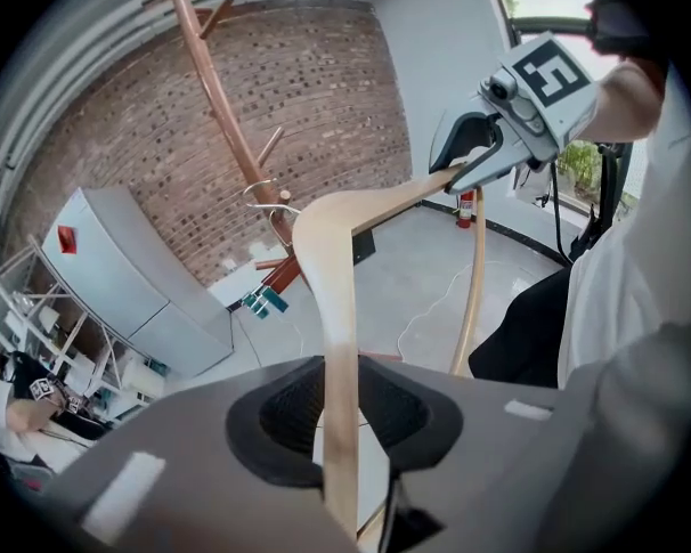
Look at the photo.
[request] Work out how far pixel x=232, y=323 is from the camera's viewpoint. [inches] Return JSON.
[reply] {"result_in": 56.9}
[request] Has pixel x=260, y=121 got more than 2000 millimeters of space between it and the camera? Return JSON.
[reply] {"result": false}
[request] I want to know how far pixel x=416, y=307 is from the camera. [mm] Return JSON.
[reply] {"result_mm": 1110}
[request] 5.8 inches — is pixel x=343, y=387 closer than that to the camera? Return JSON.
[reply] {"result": true}
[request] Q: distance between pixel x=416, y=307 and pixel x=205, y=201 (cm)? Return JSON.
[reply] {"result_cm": 174.2}
